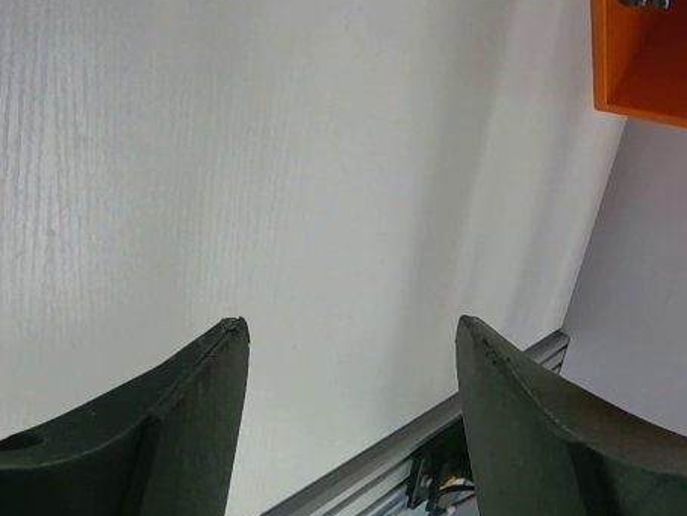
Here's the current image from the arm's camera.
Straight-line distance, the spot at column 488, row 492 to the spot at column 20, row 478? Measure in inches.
Best guess: 3.5 in.
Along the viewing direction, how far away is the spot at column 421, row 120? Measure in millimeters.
Estimated at 385 mm.
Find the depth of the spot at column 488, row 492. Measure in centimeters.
That's 11.3 cm.
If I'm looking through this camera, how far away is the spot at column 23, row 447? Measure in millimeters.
I'd say 71 mm.
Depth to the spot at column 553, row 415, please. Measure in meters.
The spot at column 553, row 415 sits about 0.084 m away.
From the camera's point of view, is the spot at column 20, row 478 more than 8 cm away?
nope
